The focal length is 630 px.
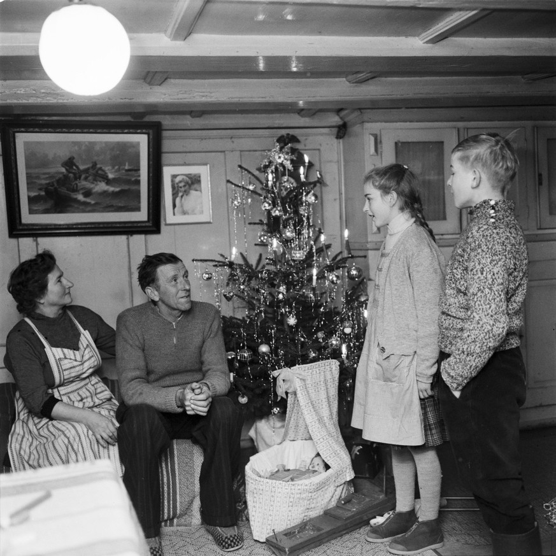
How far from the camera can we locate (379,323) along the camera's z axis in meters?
2.45

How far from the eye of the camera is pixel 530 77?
3301mm

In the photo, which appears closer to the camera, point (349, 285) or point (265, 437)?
point (265, 437)

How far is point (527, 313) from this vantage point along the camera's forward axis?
405 centimetres

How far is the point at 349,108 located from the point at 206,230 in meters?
1.13

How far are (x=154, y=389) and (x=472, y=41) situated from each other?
2.03m

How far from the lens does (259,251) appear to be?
156 inches

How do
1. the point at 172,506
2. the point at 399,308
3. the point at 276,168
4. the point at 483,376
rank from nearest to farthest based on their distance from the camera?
the point at 483,376, the point at 399,308, the point at 172,506, the point at 276,168

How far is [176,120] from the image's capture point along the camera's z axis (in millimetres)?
3756

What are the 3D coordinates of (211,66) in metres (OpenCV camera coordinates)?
(-0.28, -0.87, 2.61)

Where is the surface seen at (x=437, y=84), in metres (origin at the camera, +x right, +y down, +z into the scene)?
(0.82, -1.00, 3.28)

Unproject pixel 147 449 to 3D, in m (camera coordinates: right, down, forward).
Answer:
(-0.54, 0.71, 2.62)

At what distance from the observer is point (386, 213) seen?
2.47 meters

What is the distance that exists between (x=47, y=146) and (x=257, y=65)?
4.72 feet

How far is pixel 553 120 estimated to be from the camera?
3.99m

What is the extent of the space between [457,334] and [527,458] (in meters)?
1.86

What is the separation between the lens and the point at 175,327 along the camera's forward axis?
2.96 metres

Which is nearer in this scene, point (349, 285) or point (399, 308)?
point (399, 308)

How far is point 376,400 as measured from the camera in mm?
2430

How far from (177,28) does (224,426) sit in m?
1.62

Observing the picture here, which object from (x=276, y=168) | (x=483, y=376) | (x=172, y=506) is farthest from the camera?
(x=276, y=168)

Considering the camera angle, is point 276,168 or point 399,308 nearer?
point 399,308

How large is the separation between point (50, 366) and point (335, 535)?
1.45 meters
